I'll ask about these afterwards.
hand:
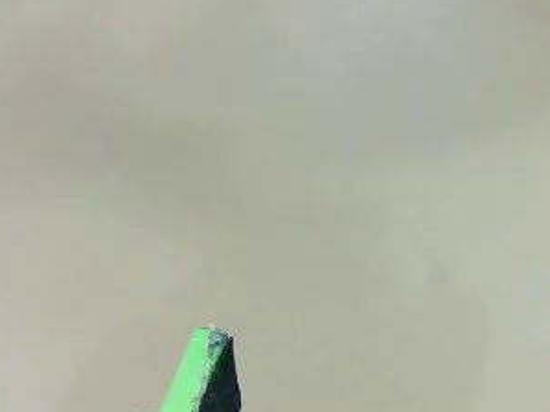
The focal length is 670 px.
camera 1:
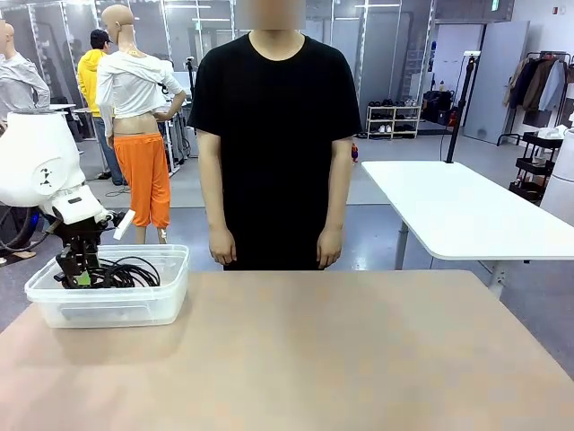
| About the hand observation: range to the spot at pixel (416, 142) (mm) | 478 |
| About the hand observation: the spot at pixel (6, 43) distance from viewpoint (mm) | 506 |
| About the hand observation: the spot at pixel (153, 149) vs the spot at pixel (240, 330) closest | spot at pixel (240, 330) |
